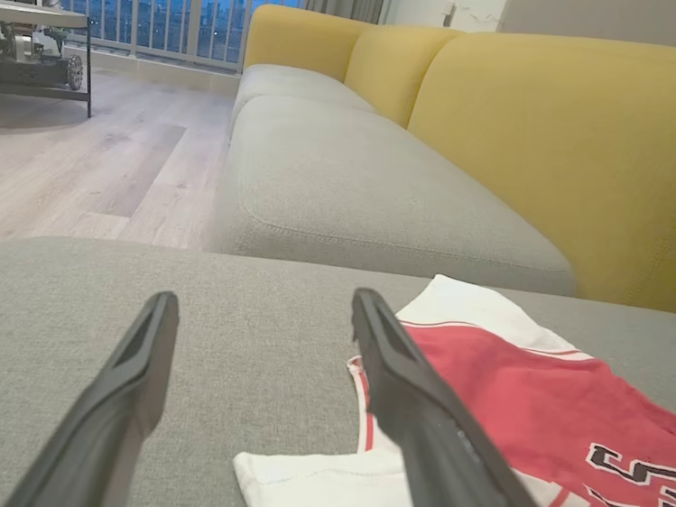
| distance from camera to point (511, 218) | 31.9 inches. |
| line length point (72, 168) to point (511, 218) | 51.1 inches. |
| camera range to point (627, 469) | 11.3 inches. |
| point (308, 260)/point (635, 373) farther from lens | Point (308, 260). |
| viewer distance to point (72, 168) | 52.4 inches. |
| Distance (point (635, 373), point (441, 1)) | 84.3 inches. |
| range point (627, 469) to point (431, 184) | 23.8 inches. |
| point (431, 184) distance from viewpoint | 32.9 inches. |
